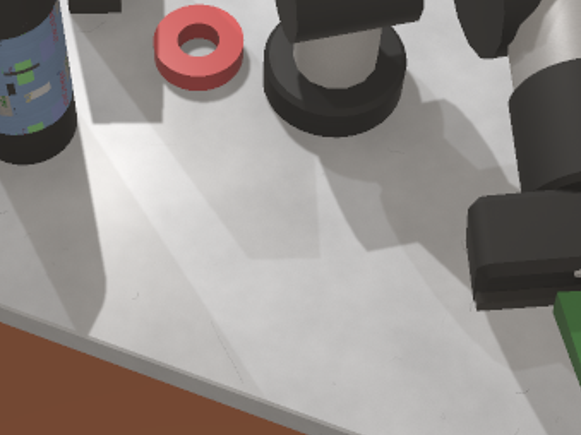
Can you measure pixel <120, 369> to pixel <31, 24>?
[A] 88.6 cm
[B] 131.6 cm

A

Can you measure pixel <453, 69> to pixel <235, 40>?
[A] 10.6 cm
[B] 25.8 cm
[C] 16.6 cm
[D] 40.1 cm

C

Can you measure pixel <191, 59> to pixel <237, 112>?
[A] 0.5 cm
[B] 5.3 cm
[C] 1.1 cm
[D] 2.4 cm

B

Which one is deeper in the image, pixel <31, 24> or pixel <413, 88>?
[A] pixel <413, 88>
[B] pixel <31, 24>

A

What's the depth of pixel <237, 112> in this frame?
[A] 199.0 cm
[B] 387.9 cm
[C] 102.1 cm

C

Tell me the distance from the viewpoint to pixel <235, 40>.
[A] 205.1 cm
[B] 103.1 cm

B

